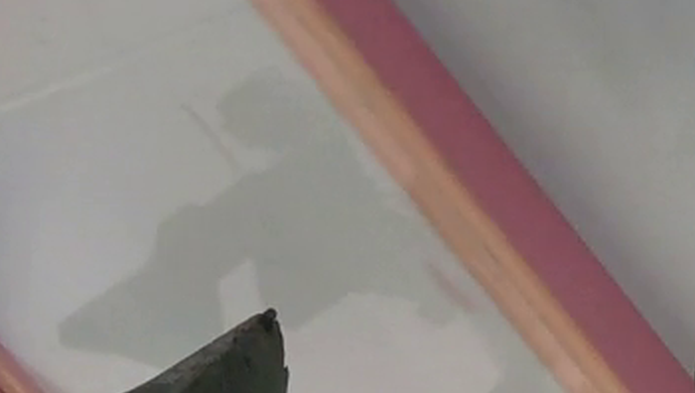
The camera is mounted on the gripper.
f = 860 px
How far off is the surface at x=290, y=128 from whoever took this picture?
[A] 112 millimetres
[B] 240 millimetres
-> [B] 240 millimetres
I'm trying to tell which is farther from the camera, the surface at x=404, y=185 or the surface at x=547, y=145.
[A] the surface at x=547, y=145
[B] the surface at x=404, y=185
-> [B] the surface at x=404, y=185
Depth to the surface at x=169, y=342, please.
[A] 336 millimetres
[B] 216 millimetres
-> [A] 336 millimetres
Given the surface at x=195, y=217 and the surface at x=431, y=161, return the one farther from the camera.
[A] the surface at x=195, y=217
[B] the surface at x=431, y=161
-> [A] the surface at x=195, y=217
Less than 100 millimetres between the lens and the surface at x=686, y=386?
[A] No
[B] Yes
-> [A] No
need distance the surface at x=431, y=161 to the surface at x=404, y=185
Report lengths in millimeters.
-> 20 millimetres
